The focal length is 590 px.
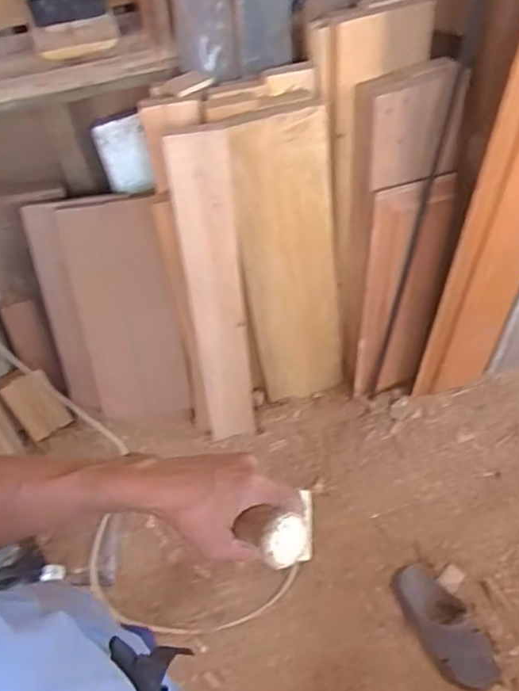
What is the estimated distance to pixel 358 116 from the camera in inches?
42.88

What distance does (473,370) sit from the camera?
4.723 ft

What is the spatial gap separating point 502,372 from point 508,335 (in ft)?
0.508

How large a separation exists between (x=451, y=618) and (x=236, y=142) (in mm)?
1094

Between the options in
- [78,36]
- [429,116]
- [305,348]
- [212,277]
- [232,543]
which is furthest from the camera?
[305,348]

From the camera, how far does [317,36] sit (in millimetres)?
1017

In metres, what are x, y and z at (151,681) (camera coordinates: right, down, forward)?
(-0.090, 0.282, 0.493)

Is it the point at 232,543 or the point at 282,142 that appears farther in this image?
the point at 282,142

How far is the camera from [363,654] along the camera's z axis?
1.250m

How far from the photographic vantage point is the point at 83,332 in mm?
1360

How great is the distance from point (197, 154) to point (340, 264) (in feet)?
1.469

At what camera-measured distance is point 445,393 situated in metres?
1.507

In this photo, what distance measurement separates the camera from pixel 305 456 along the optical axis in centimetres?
141.8

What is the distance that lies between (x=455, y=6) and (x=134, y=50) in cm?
62.7

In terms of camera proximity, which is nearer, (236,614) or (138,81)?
(138,81)

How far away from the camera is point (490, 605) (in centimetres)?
130.7

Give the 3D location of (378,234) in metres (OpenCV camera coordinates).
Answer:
(0.243, -0.229, 1.206)

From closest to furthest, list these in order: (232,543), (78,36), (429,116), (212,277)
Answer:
(232,543)
(78,36)
(429,116)
(212,277)

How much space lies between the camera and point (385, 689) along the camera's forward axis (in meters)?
1.222

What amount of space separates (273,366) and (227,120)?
643mm

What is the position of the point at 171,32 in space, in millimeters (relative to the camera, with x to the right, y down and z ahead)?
(-151, -536, 1011)

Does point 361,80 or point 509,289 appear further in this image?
point 509,289

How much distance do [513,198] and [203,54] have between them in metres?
0.639
